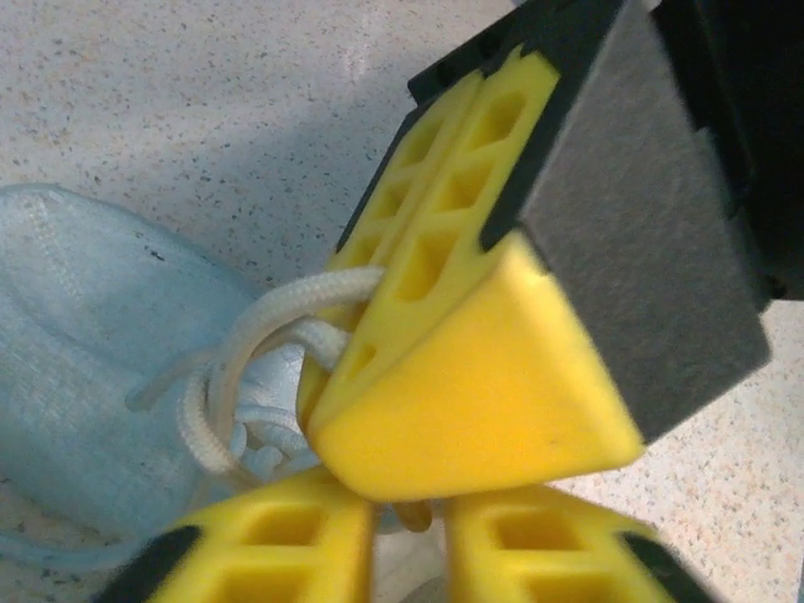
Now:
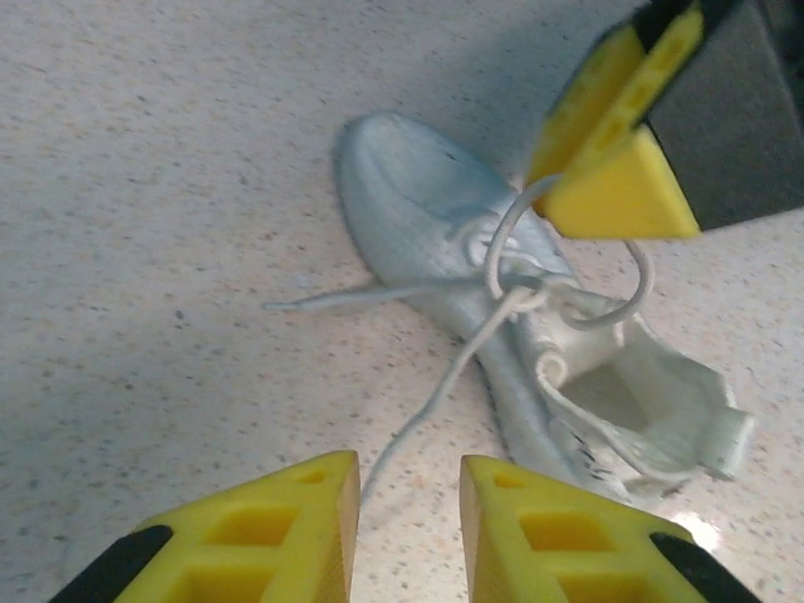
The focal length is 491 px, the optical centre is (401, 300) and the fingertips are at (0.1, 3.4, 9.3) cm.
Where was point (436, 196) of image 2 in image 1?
[124, 327]
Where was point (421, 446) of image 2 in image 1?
out of view
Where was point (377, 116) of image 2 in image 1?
[12, 193]
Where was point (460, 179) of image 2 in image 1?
[175, 292]
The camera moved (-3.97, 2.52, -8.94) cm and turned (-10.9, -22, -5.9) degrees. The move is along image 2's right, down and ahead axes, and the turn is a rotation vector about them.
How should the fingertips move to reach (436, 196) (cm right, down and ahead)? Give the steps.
Match in image 1: (124, 327)
Lens distortion: small
Corrected for the turn = (124, 327) rotated by (10.9, 22, 5.9) degrees = (339, 218)
Parallax in x = 339 - 436 = -97 px
Pixels from centre = 339 - 401 = -62 px
Depth = (focal length · move right - pixels from centre · move ahead) / parallax = (491 · (-3.97) - (-62) · (-8.94)) / (-97) = (-1949.27 - 554.28) / (-97) = -2503.55 / (-97) = 25.8 cm
Right of the camera = (x - centre x) · depth / focal length = (436 - 401) · 25.8 / 491 = 1.8 cm
Down from the camera = (y - centre y) · depth / focal length = (196 - 300) · 25.8 / 491 = -5.5 cm
Offset = (right, down, depth) - fingertips = (1.8, -5.5, 25.8) - (0.1, 3.4, 9.3) = (1.7, -8.9, 16.5) cm
Between the fingers? no
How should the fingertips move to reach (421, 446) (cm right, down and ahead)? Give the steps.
Match in image 1: out of view, so can't triangulate
Estimated depth ≈ 24.0 cm
Right of the camera = (x - centre x) · depth / focal length = (421 - 401) · 24.0 / 491 = 1.0 cm
Down from the camera = (y - centre y) · depth / focal length = (446 - 300) · 24.0 / 491 = 7.1 cm
Offset = (right, down, depth) - fingertips = (1.0, 7.1, 24.0) - (0.1, 3.4, 9.3) = (0.9, 3.7, 14.7) cm
Between the fingers? no
